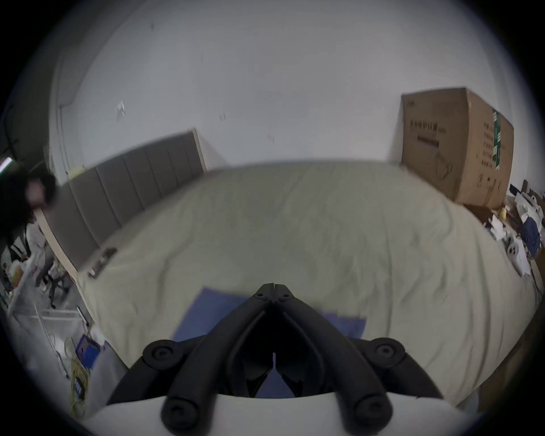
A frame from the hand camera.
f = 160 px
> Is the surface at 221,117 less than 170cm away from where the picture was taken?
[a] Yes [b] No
a
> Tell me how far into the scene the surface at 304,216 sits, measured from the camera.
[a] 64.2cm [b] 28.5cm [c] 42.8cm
c
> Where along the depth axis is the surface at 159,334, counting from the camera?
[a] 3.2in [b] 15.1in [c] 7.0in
c
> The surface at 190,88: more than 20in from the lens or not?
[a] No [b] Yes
b
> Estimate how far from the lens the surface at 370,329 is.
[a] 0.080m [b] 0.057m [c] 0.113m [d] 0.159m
d
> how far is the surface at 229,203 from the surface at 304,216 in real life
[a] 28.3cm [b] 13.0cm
a
